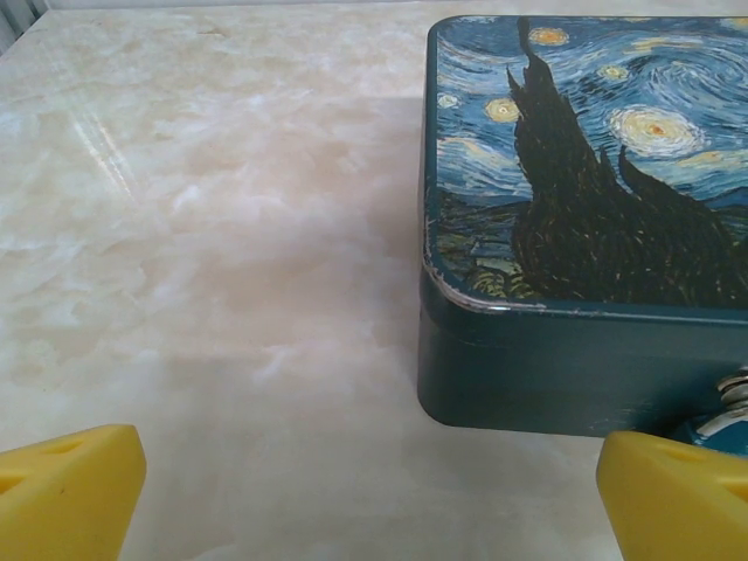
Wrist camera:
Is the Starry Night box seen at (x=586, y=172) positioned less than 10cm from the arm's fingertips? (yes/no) Yes
